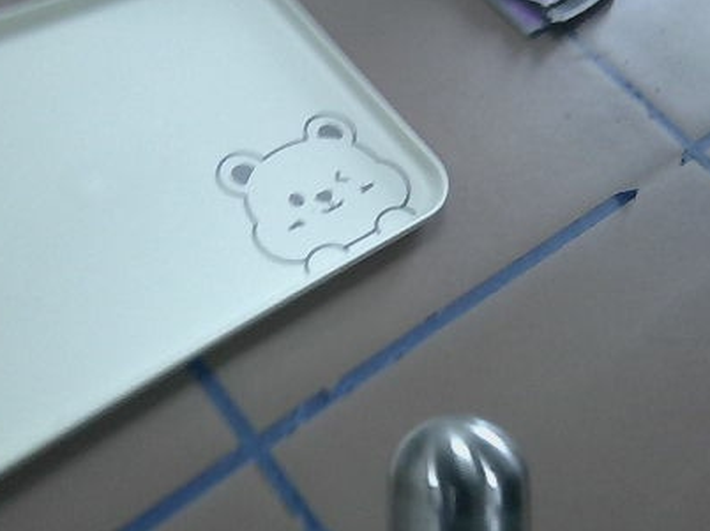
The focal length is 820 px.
(1) For this image, determine the depth of the spot at pixel (75, 242). Reply in plain English.
Solution: Roughly 18.2 in.
(2) For this image, determine the depth of the spot at pixel (117, 369). Reply in plain English.
Solution: That's 16.7 in.
(3) Tell me the distance between the camera and the spot at pixel (373, 140). Reply in plain English.
Solution: Roughly 20.6 in.
(4) Does the spot at pixel (115, 60) appear deeper in the image than the spot at pixel (576, 448)? Return a boolean.
Solution: true
